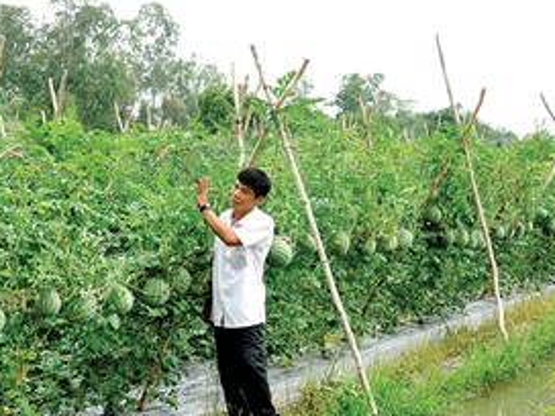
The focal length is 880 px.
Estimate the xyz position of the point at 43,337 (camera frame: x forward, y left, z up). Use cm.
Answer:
(460, 123, -68)

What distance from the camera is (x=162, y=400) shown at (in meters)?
5.99

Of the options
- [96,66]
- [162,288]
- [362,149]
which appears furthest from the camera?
[96,66]

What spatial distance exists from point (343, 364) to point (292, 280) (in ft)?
4.33

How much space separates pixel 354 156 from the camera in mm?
7443

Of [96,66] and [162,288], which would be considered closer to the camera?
[162,288]

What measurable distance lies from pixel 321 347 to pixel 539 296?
17.0 ft

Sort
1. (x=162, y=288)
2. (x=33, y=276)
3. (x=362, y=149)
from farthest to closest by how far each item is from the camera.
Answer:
(x=362, y=149) → (x=162, y=288) → (x=33, y=276)

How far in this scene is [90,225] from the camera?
15.6 ft

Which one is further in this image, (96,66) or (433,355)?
(96,66)

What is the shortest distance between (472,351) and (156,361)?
3.38m

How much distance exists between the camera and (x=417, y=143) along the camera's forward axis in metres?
8.89

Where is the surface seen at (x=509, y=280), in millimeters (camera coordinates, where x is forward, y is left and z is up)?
(11408, -3018, -946)

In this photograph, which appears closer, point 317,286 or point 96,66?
point 317,286

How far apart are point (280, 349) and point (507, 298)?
18.7 ft

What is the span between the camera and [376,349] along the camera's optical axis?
8.34 metres

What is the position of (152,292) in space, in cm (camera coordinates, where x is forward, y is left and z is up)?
(513, 74, -50)

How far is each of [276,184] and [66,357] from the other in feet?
7.79

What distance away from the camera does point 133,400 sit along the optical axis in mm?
5789

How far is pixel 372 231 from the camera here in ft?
24.5

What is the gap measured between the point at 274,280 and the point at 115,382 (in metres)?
1.61

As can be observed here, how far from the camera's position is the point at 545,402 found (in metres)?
7.24

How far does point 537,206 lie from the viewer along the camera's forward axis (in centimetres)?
1113
